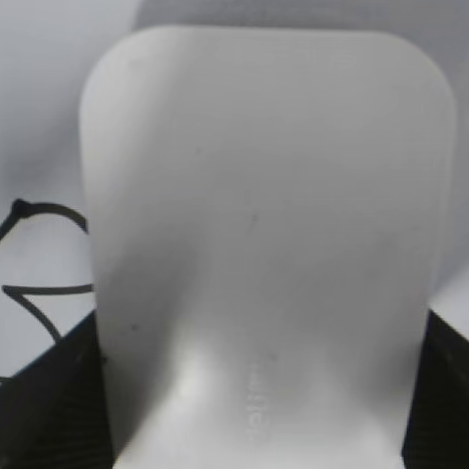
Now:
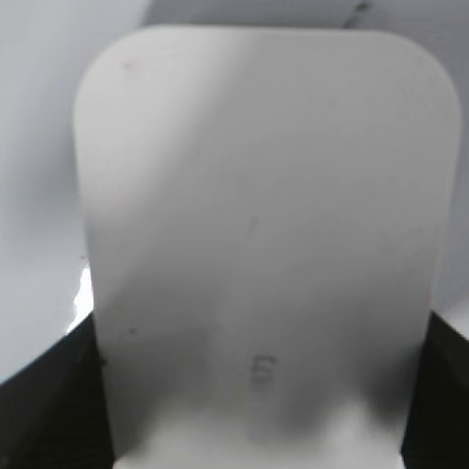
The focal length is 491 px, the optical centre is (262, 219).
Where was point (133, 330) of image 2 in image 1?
moved
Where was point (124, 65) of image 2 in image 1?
moved
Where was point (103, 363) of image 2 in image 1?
on the gripper
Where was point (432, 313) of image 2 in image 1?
on the gripper
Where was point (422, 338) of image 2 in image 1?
on the gripper
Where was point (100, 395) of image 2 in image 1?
on the gripper
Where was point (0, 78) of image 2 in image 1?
out of view
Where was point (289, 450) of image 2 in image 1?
out of view
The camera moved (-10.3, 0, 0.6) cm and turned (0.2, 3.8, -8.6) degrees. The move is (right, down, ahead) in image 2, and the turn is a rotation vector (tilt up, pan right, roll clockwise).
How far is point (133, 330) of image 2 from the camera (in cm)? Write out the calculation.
Match in image 1: it moved, so can't triangulate
Estimated depth ≈ 8.8 cm
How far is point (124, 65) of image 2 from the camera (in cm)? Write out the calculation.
Match in image 1: it moved, so can't triangulate
Estimated depth ≈ 7.4 cm
